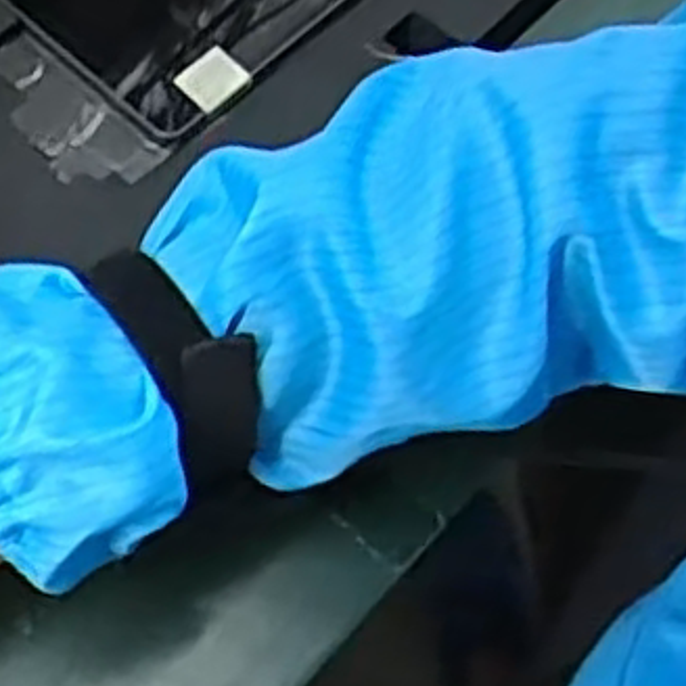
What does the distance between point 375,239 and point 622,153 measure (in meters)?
0.072

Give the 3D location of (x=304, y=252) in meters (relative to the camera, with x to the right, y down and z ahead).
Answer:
(-0.011, -0.026, 0.369)

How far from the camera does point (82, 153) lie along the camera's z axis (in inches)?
19.71

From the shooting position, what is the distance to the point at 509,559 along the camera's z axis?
1038 millimetres

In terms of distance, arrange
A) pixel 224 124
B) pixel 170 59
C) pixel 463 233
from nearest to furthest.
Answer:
pixel 463 233 → pixel 224 124 → pixel 170 59

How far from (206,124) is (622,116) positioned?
0.597 feet

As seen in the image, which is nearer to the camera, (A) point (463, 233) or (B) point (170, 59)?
(A) point (463, 233)

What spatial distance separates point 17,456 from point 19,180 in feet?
0.566

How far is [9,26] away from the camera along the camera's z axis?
1.682 feet

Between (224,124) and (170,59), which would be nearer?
(224,124)

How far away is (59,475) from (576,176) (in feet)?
0.544

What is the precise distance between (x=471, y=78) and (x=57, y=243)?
0.175 m

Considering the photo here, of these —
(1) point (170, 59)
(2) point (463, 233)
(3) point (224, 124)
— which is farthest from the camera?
(1) point (170, 59)

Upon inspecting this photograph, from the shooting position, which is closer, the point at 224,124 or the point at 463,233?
the point at 463,233

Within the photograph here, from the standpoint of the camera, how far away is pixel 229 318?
374 mm

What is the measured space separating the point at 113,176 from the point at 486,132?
0.175 metres

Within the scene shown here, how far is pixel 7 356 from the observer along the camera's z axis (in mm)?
363

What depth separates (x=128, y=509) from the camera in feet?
1.192

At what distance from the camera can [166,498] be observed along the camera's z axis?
1.217 ft

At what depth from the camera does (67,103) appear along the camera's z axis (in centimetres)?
50.9

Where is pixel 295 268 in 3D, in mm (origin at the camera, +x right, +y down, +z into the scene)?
(-14, -21, 371)

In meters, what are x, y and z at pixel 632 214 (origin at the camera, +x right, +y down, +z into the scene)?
(0.079, -0.036, 0.377)

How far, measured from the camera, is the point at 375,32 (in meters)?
0.529
